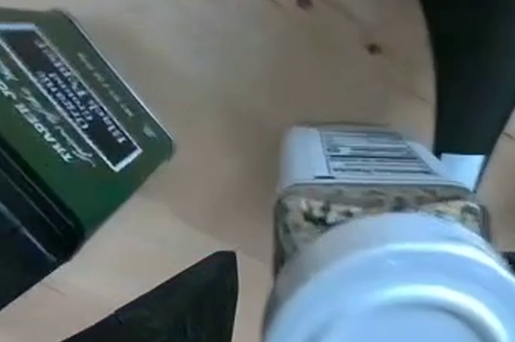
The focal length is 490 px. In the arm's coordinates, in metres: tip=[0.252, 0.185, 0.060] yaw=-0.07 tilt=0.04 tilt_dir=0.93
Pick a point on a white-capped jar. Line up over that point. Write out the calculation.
White-capped jar: at (398, 307)
Spot straight below the gripper: (371, 271)
Gap right in the image ≈ -0.001 m
Gap up in the image ≈ 0.016 m, ignoring height (the point only appears below the landing spot because of the viewpoint)
Image right, in the arm's axes = (cos(yaw), sin(yaw)) = (cos(-0.07), sin(-0.07)) = (0.998, -0.070)
Image up, in the arm's axes = (-sin(yaw), cos(yaw)) = (0.070, 0.998)
Move = gap right * image right + gap up * image up = -0.001 * (0.998, -0.070) + 0.016 * (0.070, 0.998) = (0.000, 0.016) m
Goal = tip + move = (0.252, 0.185) + (0.000, 0.016) = (0.252, 0.201) m
Distance to move = sqrt(0.000^2 + 0.016^2) = 0.016 m
Already lined up (within 0.02 m)? 0.016 < 0.02, so yes
